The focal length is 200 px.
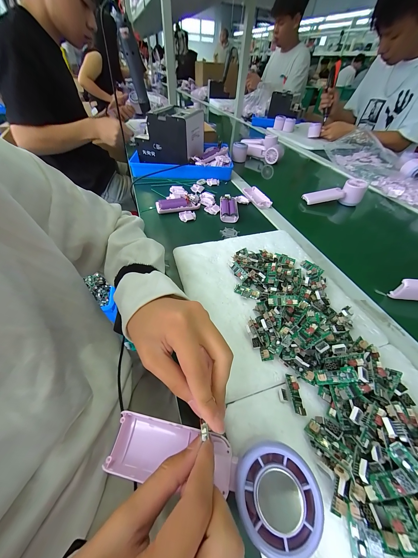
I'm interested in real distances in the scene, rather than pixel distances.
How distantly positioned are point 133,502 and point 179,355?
3.64 inches

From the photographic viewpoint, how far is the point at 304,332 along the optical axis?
0.763ft

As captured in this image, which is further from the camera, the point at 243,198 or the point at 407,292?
the point at 243,198

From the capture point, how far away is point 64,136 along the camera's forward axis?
667 millimetres

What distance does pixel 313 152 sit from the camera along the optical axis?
0.875 m

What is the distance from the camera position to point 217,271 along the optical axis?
340 mm

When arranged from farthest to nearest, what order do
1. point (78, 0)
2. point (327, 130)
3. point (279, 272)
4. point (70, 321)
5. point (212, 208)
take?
point (327, 130), point (78, 0), point (212, 208), point (279, 272), point (70, 321)

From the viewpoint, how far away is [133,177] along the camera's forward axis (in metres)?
0.607

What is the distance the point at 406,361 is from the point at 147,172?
2.298 feet

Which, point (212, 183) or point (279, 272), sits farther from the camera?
point (212, 183)

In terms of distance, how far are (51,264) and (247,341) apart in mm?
245

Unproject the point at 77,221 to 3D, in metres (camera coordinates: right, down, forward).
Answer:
(-0.167, -0.073, 0.248)

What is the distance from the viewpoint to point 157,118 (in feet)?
1.761

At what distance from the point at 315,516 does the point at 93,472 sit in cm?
25.2

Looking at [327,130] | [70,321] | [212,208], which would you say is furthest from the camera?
[327,130]

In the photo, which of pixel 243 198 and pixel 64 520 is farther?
pixel 243 198

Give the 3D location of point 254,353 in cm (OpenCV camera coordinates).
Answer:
(5.7, 9.4, 24.7)

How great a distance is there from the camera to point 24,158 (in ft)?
0.639

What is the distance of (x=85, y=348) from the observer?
29.0 cm

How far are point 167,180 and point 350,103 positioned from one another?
3.724ft

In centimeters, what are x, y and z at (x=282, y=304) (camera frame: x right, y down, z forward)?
(10.0, 3.5, 26.7)

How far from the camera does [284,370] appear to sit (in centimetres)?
23.4

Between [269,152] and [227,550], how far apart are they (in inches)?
35.36
